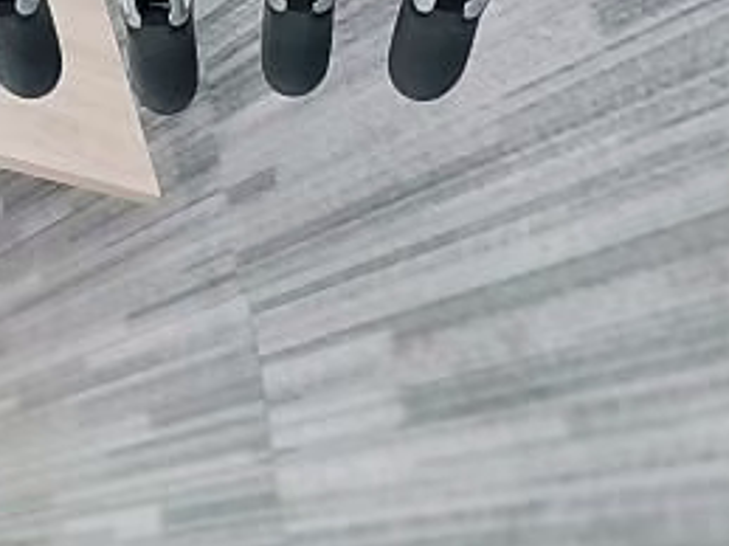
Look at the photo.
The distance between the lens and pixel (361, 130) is 0.796 m.
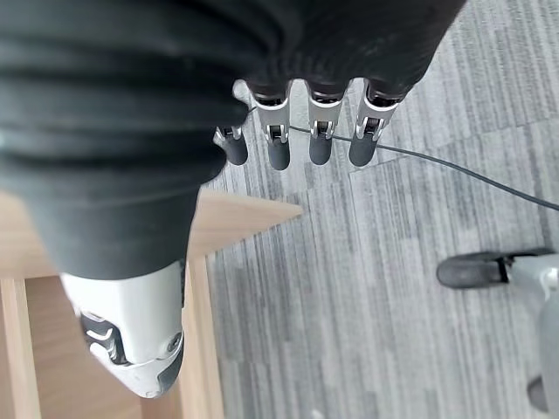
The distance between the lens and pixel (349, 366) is 0.657 m.
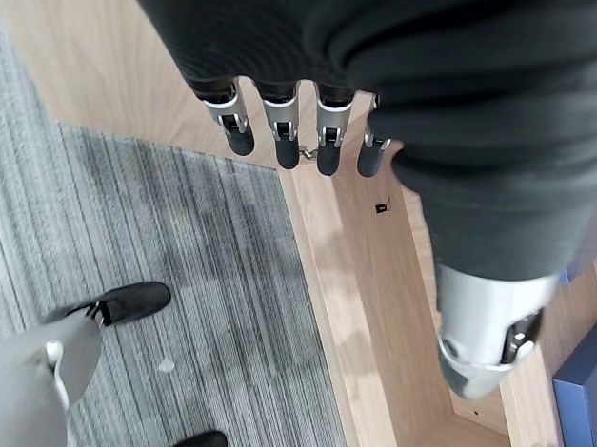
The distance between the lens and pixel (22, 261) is 0.480 m.
